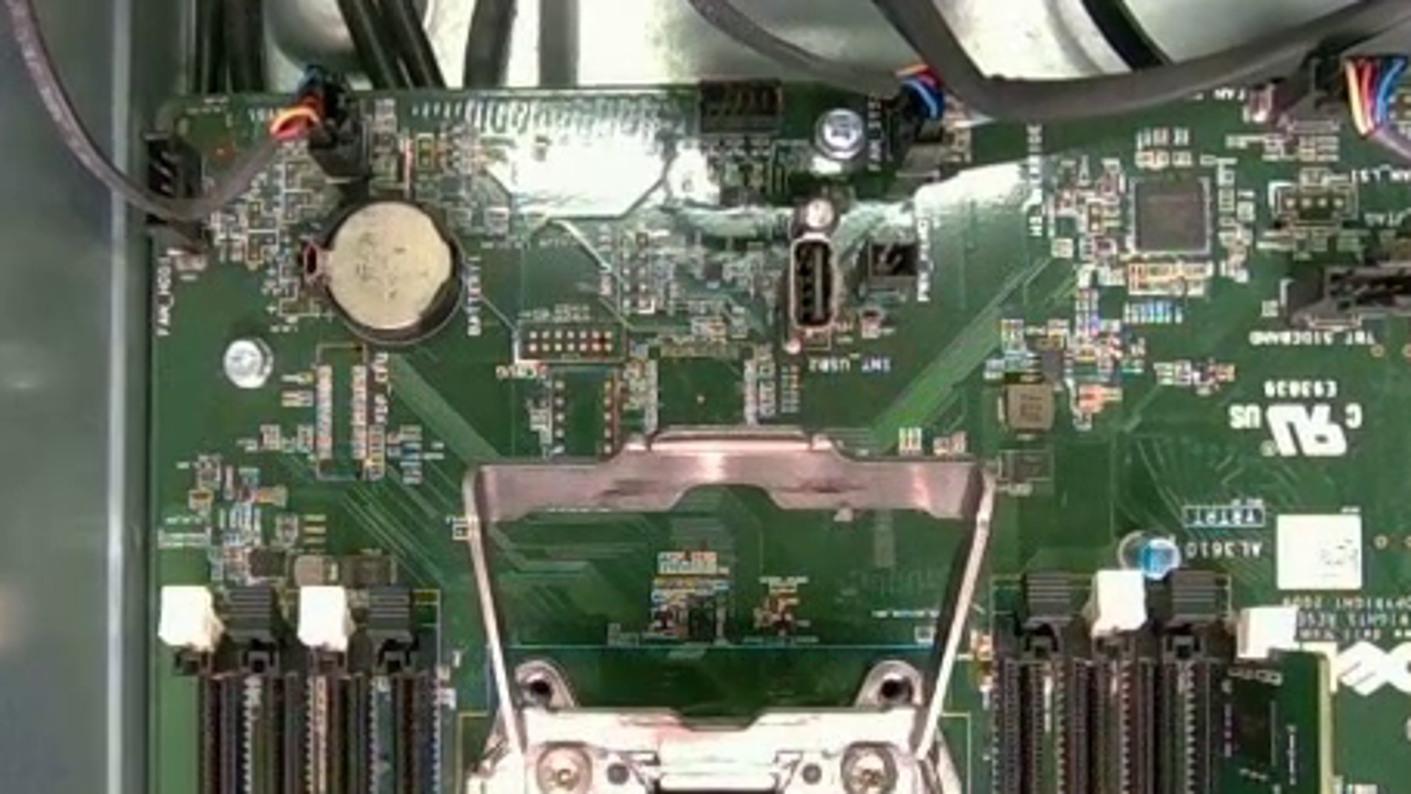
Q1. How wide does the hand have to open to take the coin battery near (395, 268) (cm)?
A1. Measured across, the coin battery near (395, 268) comes to 2.2 cm.

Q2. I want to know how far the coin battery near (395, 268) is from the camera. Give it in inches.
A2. The distance between the lens and the coin battery near (395, 268) is 7.5 in.

